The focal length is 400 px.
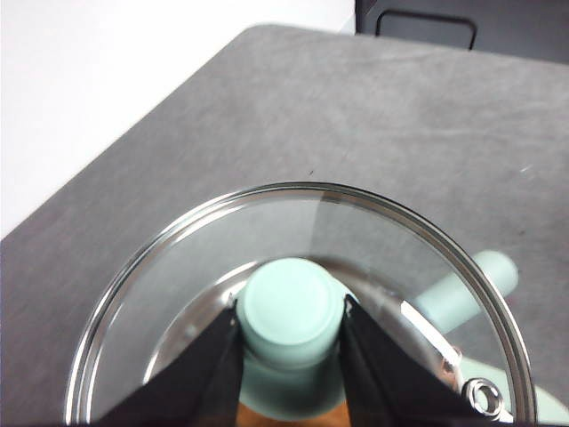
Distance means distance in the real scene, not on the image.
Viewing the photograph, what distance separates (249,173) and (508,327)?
405mm

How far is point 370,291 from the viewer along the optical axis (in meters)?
0.167

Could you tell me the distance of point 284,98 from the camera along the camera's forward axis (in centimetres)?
63.2

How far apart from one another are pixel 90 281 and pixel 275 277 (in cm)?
37.1

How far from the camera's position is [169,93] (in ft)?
2.156

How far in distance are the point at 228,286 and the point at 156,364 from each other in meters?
0.042

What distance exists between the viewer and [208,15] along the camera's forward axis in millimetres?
692

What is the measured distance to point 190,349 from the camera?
0.296ft

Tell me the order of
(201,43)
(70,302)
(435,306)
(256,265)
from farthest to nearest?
(201,43), (70,302), (256,265), (435,306)

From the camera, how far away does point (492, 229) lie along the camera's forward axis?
434mm

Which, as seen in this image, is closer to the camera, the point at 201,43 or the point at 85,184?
the point at 85,184

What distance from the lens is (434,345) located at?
5.89 inches

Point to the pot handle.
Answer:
(494, 271)

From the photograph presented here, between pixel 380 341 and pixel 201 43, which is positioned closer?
pixel 380 341

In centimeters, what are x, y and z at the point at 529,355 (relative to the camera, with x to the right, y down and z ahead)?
(20.1, 12.0, 34.3)

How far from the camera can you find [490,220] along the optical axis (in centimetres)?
44.4

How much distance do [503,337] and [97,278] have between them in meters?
0.390

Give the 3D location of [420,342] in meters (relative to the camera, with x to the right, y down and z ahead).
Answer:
(0.048, 0.047, 0.150)
